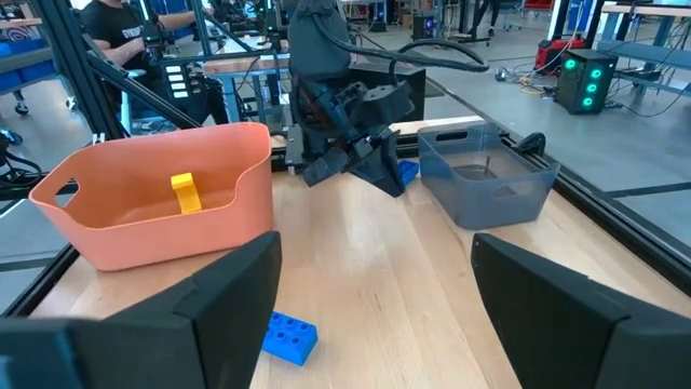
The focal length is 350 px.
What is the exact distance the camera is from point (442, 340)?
331mm

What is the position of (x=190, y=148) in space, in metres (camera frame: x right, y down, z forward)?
(-0.238, -0.067, 0.540)

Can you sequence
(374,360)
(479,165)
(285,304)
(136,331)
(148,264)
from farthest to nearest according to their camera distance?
(479,165), (148,264), (285,304), (374,360), (136,331)

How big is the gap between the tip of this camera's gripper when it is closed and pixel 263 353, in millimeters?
273

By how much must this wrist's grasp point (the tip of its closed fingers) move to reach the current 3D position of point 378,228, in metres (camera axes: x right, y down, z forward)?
(0.038, 0.032, 0.379)

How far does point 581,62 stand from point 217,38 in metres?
2.93

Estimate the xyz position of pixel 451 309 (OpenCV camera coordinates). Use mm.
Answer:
(112, 122, 362)

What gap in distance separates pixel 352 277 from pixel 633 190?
2.28 metres

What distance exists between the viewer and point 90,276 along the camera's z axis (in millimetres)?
435

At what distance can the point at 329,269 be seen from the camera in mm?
423

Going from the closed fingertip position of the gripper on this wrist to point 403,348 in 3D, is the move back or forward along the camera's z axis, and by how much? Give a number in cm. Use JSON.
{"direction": "forward", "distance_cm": 21.7}

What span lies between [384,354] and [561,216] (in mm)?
333

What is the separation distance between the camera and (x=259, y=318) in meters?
0.09

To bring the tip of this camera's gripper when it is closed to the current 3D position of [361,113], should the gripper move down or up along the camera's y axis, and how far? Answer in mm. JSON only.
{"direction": "up", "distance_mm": 102}

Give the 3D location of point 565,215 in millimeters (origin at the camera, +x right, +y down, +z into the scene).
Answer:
(310, 33, 485)

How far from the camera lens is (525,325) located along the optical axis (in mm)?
80

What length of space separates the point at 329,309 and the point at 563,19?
194.54 inches

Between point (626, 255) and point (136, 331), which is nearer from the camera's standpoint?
point (136, 331)

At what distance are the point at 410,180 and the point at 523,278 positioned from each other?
52.5 centimetres

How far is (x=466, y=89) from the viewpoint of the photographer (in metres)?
3.81

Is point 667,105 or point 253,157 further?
point 667,105

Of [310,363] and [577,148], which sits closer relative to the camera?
[310,363]

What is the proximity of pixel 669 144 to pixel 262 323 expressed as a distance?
3.38m

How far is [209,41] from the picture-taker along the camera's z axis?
6.385 feet

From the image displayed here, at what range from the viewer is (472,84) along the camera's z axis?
3969mm

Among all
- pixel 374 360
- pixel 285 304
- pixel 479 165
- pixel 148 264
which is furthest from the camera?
pixel 479 165

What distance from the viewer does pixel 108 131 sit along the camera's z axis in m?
0.59
